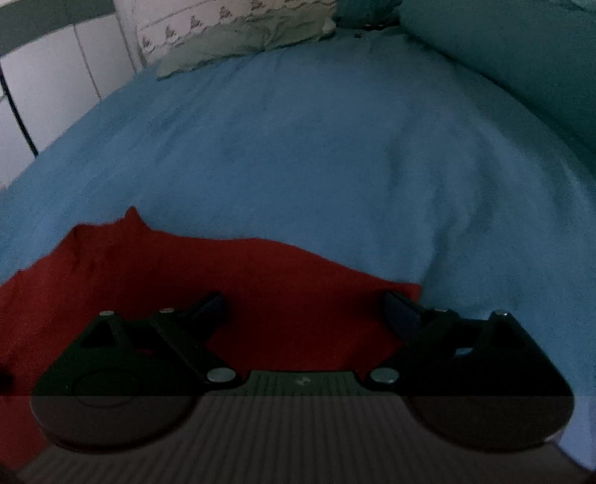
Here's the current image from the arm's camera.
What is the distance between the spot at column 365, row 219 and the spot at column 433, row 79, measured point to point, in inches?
That's roughly 12.2 in.
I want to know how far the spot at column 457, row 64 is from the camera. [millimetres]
About 384 mm.
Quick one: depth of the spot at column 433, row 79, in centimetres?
It's about 33.4 cm away.
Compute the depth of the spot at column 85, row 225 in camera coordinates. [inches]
About 9.1 in.
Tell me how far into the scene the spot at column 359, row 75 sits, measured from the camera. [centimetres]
Looks like 38.8 cm.
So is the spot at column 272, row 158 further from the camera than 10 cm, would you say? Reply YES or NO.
YES
